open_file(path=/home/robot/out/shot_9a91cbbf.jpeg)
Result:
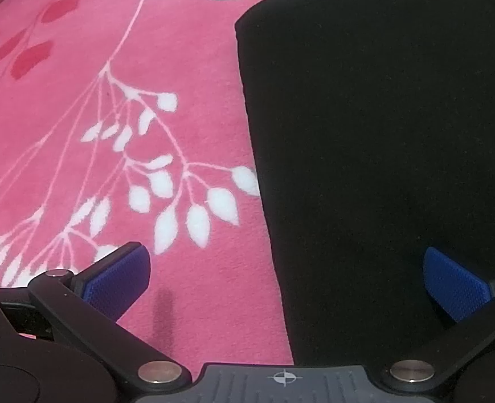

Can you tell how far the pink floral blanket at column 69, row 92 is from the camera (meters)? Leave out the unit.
0.285
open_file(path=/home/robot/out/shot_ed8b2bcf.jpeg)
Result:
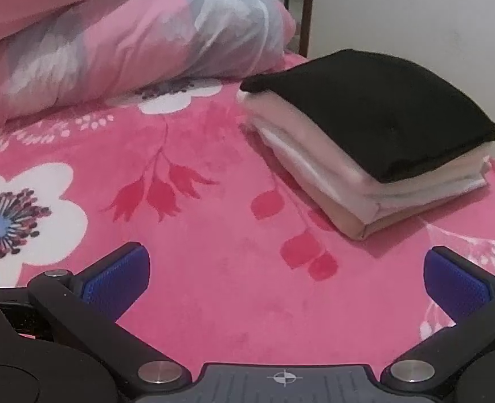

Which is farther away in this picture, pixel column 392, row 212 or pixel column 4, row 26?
pixel column 4, row 26
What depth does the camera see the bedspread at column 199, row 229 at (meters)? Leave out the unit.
0.457
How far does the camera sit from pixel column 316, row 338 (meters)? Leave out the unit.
0.338
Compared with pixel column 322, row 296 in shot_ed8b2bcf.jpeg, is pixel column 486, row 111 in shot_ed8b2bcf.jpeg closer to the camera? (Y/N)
N
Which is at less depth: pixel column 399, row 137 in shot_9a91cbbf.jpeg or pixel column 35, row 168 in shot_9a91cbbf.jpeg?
pixel column 399, row 137 in shot_9a91cbbf.jpeg
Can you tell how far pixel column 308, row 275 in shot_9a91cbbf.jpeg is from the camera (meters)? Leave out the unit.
0.153
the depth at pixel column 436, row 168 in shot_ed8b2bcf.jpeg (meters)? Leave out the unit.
0.422
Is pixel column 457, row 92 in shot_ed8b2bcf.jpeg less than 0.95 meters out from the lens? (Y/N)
Y
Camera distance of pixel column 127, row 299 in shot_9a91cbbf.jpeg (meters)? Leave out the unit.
0.126
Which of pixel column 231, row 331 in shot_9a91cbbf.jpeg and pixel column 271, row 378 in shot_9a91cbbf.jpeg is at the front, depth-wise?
pixel column 271, row 378 in shot_9a91cbbf.jpeg
